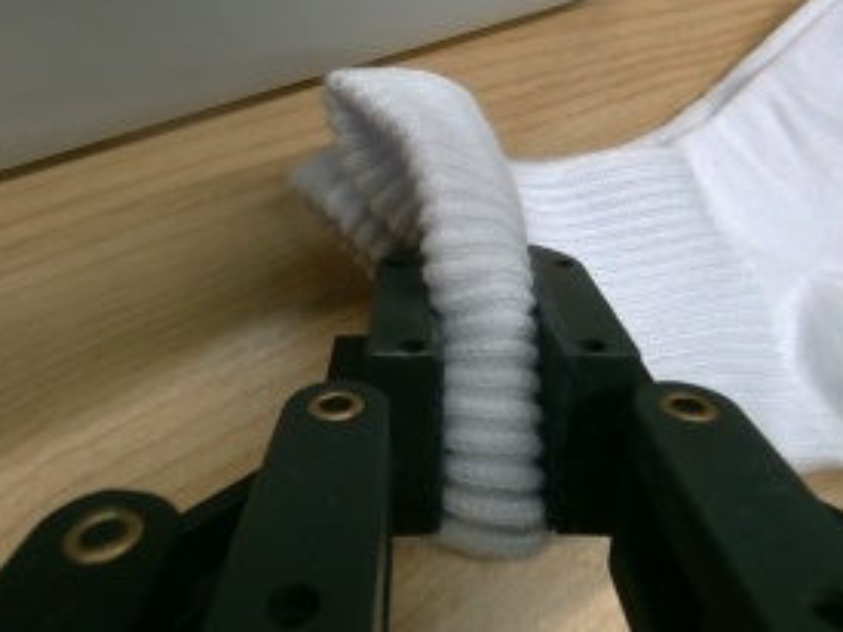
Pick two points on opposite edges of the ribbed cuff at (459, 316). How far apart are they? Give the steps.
Physical size ≈ 7.9 cm
Edges: (359, 67), (548, 534)
Size in the image = sqrt((548 - 359)^2 + (534 - 67)^2) = 504 px
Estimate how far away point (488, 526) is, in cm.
8.3
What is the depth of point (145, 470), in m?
0.149
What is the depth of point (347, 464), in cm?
6.1
